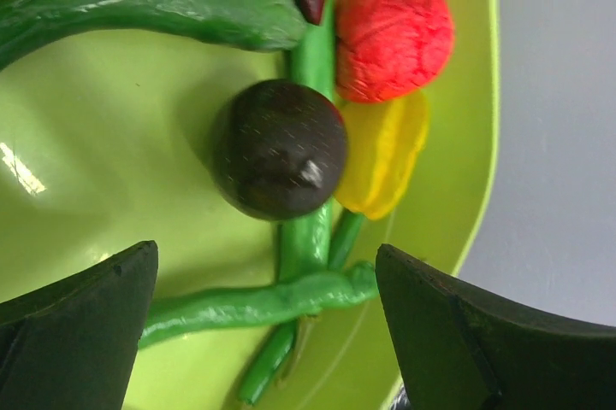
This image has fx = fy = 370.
Estimate the left/right move needed to align the gripper with the long green vegetable at (x=85, y=26). [cm] -> left: 6.0 cm
Distance, please: fingertips to the dark round fruit at (x=281, y=149). [cm] -> 4.2 cm
What is the distance between the camera and the long green vegetable at (x=85, y=26)? [cm] -> 12.5 cm
